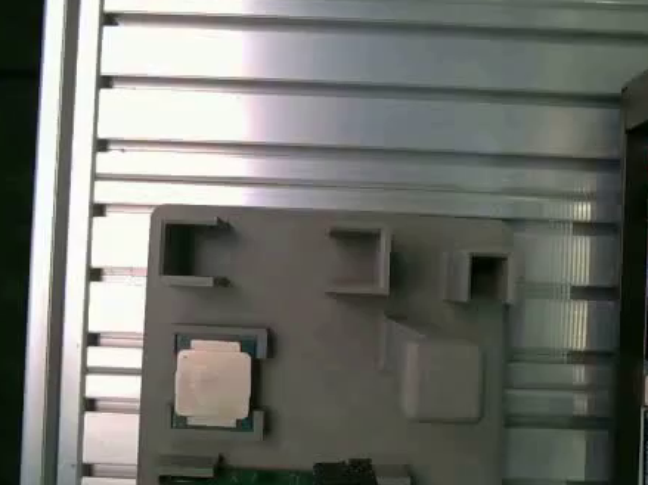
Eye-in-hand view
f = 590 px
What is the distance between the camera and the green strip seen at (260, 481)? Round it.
13 in
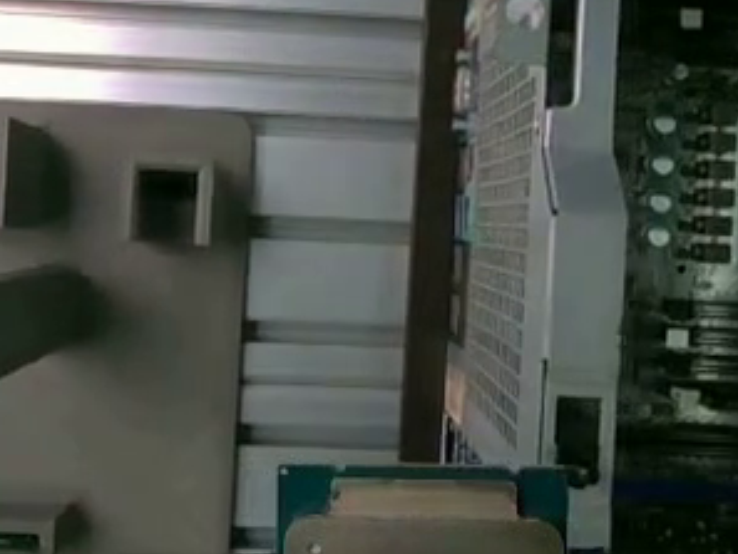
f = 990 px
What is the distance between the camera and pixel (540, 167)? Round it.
9 in
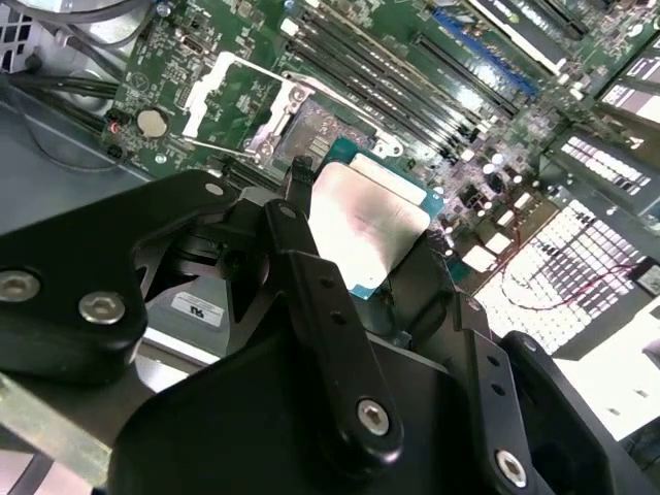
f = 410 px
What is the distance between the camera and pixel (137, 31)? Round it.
10 in
